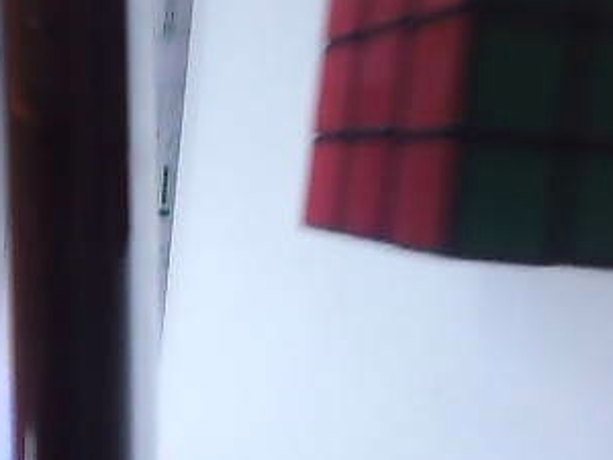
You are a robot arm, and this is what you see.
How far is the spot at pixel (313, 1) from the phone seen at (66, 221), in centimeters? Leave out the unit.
28.9
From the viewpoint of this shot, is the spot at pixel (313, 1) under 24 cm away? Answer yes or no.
no
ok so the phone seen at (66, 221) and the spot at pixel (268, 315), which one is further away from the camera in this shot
spot at pixel (268, 315)
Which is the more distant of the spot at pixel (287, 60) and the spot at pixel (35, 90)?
spot at pixel (287, 60)
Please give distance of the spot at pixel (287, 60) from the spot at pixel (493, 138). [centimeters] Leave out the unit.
24.5
